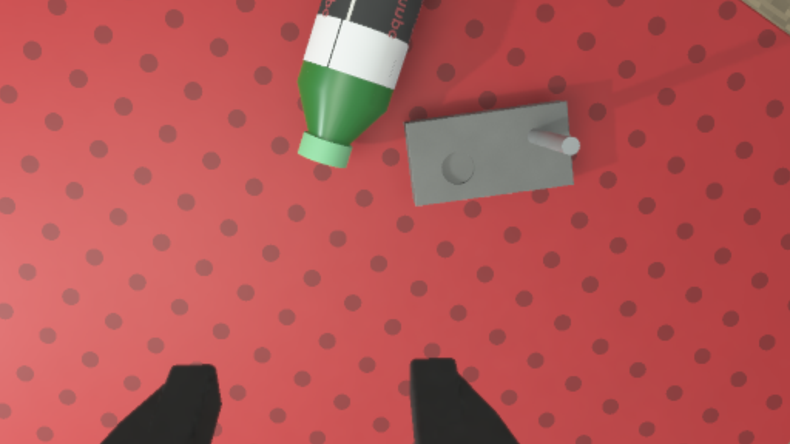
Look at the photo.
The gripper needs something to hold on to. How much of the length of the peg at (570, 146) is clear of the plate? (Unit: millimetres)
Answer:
64
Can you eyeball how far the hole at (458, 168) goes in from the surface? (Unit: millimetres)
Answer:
3
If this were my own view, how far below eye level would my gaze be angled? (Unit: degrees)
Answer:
77
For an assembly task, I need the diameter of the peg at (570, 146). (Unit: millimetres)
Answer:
9
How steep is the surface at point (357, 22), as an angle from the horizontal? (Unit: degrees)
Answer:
8
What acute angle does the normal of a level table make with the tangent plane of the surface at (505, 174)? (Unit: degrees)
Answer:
90
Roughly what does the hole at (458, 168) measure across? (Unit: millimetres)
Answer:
20
